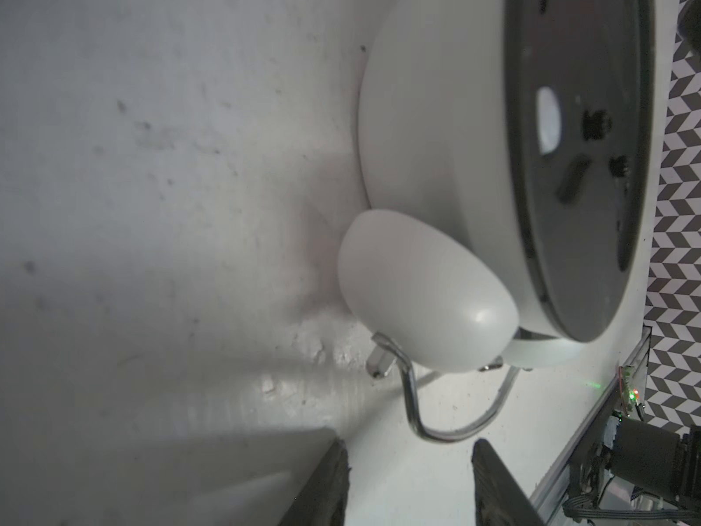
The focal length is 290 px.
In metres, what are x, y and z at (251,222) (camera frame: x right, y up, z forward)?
(-0.023, 0.009, 0.075)

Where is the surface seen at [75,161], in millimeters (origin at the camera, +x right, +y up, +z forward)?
(-47, 16, 58)

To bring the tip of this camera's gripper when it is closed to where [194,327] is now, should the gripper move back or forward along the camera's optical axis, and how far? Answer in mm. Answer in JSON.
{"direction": "back", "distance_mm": 23}

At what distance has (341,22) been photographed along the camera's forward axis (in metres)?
0.08

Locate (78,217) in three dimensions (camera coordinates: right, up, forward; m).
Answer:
(-0.048, 0.007, 0.058)

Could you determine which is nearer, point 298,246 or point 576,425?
point 298,246

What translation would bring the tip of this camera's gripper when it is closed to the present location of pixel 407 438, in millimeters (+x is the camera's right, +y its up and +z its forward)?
(13, -14, 25)

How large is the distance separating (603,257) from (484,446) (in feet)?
0.21

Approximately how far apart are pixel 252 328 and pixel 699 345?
94.0 centimetres

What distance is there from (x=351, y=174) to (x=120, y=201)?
0.05 meters

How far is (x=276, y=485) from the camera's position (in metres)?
0.09

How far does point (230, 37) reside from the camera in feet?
0.23

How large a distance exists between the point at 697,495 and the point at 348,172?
357 millimetres

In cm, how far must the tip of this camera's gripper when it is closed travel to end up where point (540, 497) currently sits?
21.2

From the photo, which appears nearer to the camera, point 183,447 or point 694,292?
point 183,447

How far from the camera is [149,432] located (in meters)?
0.07

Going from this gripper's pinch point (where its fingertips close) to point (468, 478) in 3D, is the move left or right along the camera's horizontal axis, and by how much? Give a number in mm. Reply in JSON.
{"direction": "right", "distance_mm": 53}

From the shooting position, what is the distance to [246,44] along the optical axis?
0.234 ft

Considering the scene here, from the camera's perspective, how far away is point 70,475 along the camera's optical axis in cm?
6.1

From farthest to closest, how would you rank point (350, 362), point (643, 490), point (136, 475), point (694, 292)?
point (694, 292) → point (643, 490) → point (350, 362) → point (136, 475)

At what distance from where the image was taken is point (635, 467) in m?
0.24

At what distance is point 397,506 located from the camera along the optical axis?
0.383 ft

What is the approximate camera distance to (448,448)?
13.6 cm

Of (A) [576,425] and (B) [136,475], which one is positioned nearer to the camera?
(B) [136,475]

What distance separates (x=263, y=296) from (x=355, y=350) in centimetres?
3.7

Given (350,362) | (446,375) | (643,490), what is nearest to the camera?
(350,362)

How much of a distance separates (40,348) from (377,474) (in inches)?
4.03
